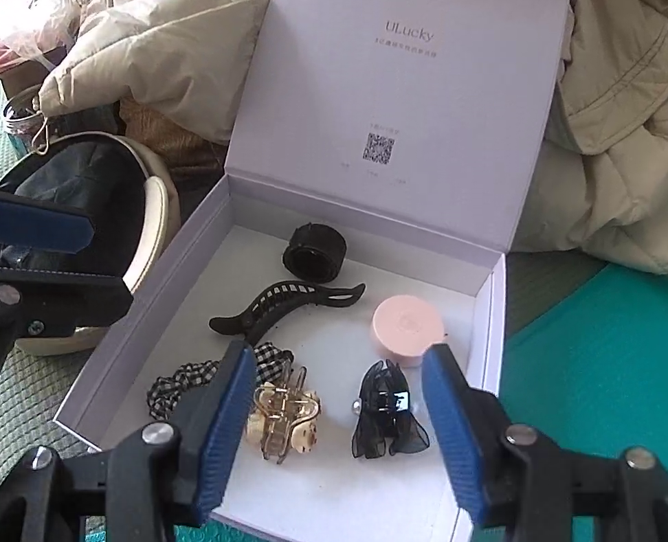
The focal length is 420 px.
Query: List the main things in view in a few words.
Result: open box, hair clips, checkered scrunchie, pink round case, black ring-shaped item, beige padded fabric
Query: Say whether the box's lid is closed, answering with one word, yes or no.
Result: No
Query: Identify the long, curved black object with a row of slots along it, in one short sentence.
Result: It is a black hair clip.
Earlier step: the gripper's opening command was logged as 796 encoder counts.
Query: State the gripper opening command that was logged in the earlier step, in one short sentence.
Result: The logged gripper opening command was 796 encoder counts.
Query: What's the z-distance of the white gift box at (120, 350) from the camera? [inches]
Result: 9.3
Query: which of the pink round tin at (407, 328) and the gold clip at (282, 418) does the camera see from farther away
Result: pink round tin
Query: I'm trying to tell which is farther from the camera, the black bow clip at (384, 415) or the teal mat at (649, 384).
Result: teal mat
